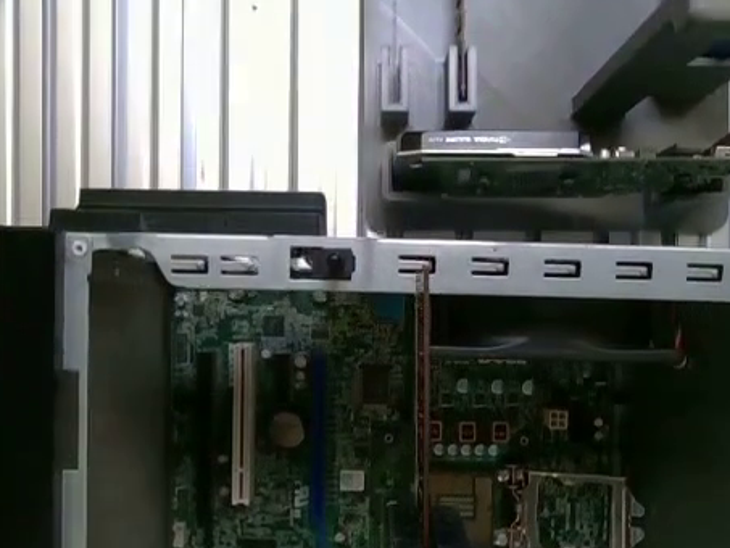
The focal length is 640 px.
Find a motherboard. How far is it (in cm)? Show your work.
Position in the image: (297, 468)
Endpoints: (171, 449), (619, 449)
Size in pixels = 619 - 171 = 448 px
Actual size ≈ 24.9 cm
Depth = focal length × actual size / size in pixels = 640 × 24.9 / 448 = 35.6 cm
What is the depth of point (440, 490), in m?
0.351
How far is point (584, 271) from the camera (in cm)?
19.3
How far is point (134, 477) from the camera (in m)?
0.306
